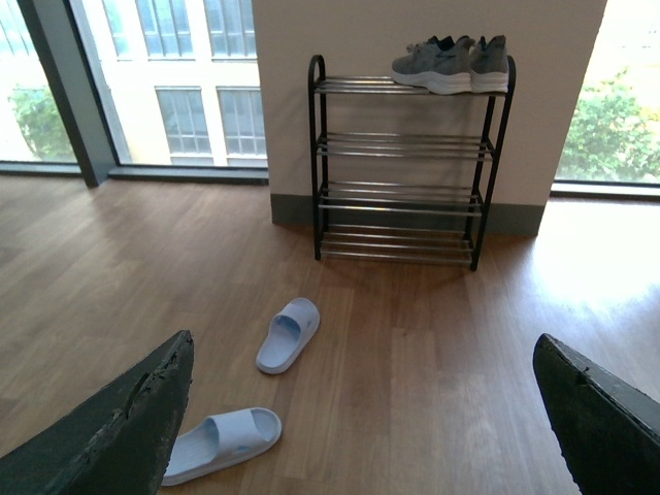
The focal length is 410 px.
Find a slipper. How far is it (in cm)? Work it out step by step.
Pixel: (228, 438)
Opposite edges: (208, 416), (226, 466)
Apparent size = sqrt((226 - 208)^2 + (466 - 416)^2) = 53 px
True size ≈ 8.6 cm
Depth = focal length * true size / apparent size = 410 * 8.6 / 53 = 66.5 cm
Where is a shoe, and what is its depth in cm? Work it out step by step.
Pixel: (436, 64)
Opposite edges: (392, 65), (468, 65)
Apparent size = 468 - 392 = 76 px
True size ≈ 18.5 cm
Depth = focal length * true size / apparent size = 410 * 18.5 / 76 = 99.8 cm
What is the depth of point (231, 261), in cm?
121.2
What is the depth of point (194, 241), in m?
1.306
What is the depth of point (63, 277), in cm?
114.9
